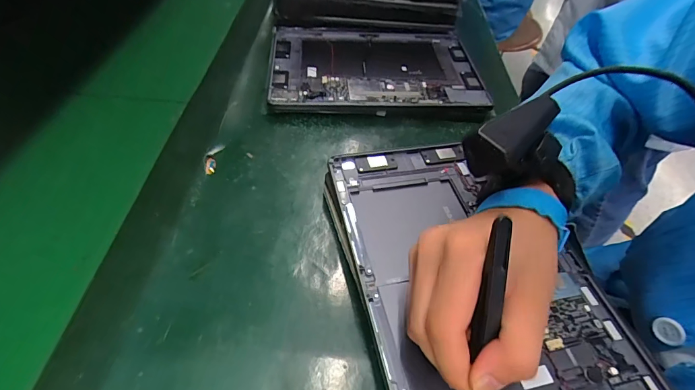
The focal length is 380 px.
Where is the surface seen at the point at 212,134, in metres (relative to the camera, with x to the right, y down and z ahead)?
(-0.139, -0.063, 0.388)

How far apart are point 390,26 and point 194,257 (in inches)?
15.90

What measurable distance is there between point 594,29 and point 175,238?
15.18 inches

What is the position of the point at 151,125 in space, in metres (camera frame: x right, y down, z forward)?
(-0.206, -0.073, 0.395)

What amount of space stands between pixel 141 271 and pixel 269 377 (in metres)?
0.13

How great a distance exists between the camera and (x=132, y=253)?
293 millimetres

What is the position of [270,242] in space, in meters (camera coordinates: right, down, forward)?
(-0.064, 0.039, 0.312)

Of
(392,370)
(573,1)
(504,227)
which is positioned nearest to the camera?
(504,227)

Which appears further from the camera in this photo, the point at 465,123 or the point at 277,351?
the point at 465,123

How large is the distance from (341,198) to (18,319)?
0.800 feet

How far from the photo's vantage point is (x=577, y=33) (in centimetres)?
32.7

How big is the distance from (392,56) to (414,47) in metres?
0.05

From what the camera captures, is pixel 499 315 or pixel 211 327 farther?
pixel 211 327

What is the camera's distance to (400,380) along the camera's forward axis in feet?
0.73

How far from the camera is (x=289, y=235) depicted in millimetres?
316

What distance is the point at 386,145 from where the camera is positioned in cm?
40.2

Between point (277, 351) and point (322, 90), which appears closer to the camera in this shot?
point (277, 351)

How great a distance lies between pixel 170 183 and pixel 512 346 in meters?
0.30

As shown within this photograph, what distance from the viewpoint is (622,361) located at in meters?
0.24

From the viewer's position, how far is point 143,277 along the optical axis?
0.923 ft

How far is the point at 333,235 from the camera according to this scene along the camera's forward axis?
318 mm

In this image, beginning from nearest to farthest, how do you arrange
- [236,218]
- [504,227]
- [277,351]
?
1. [504,227]
2. [277,351]
3. [236,218]

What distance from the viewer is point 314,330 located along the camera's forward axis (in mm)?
267
